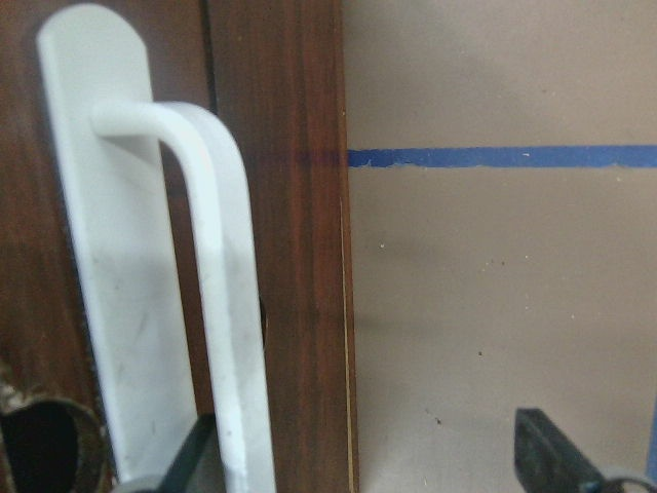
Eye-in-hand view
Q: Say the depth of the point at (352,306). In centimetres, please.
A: 27.7 cm
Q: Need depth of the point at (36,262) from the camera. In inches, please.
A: 4.0 in
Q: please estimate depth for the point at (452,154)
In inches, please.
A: 9.3 in
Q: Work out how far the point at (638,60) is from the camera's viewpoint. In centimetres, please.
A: 19.7 cm
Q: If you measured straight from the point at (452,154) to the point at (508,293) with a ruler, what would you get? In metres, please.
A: 0.076 m
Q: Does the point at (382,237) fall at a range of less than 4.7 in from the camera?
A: No
